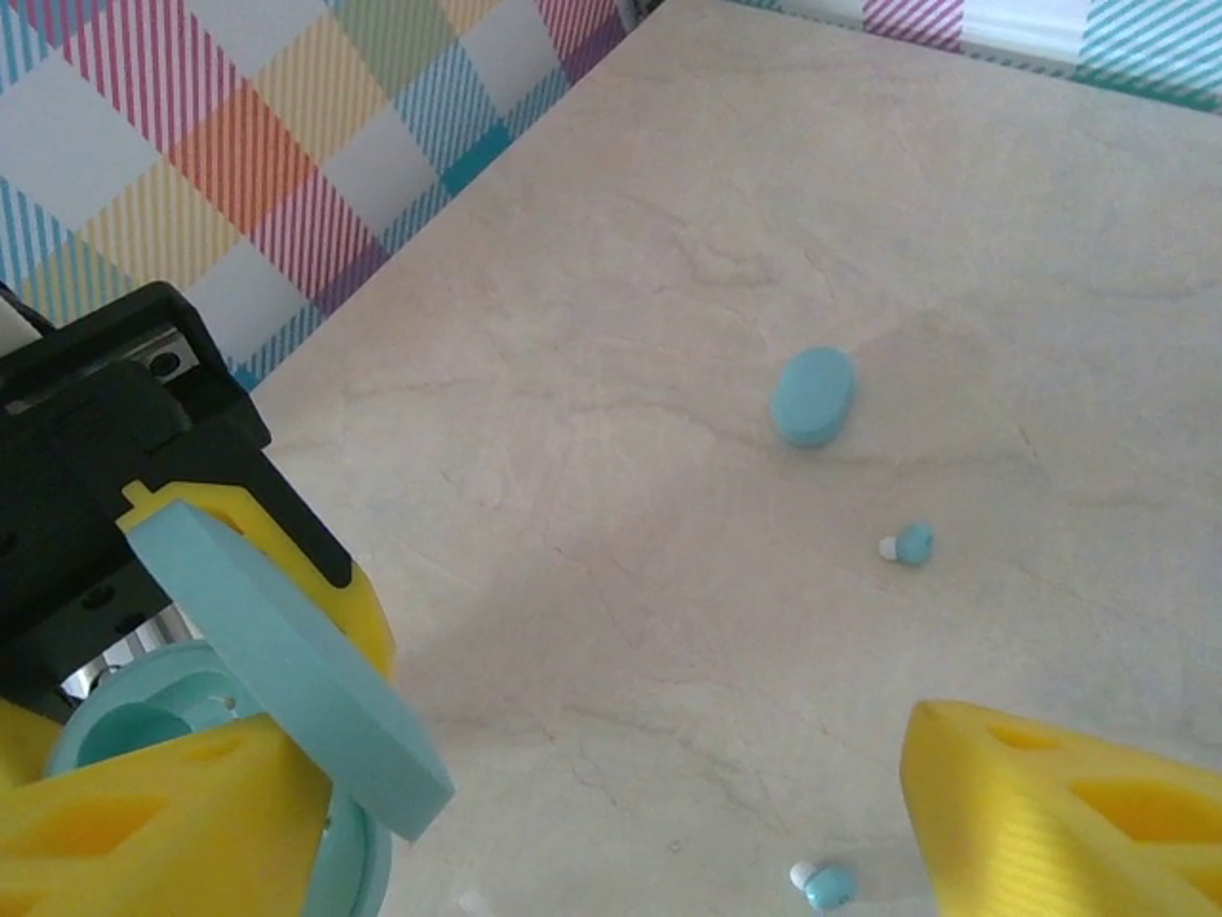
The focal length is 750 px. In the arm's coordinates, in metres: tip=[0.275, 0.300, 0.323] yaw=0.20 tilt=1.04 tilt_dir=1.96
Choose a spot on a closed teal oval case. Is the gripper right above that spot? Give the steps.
Closed teal oval case: pixel (814, 396)
Going straight down, the gripper lands at: (814, 870)
Offset right in the image ≈ 0.037 m
Offset up in the image ≈ 0.242 m
Image right, in the arm's axes = (cos(yaw), sin(yaw)) = (cos(0.20), sin(0.20)) = (0.980, 0.199)
Image up, in the arm's axes = (-sin(yaw), cos(yaw)) = (-0.199, 0.980)
Move = offset right · image right + offset up · image up = 0.037 · (0.980, 0.199) + 0.242 · (-0.199, 0.980) = (-0.012, 0.245) m
Goal = tip + move = (0.275, 0.300) + (-0.012, 0.245) = (0.263, 0.545) m
Distance to move = √((-0.012)² + 0.245²) = 0.245 m
Lined up (within 0.02 m)? 0.245 ≥ 0.02, so no
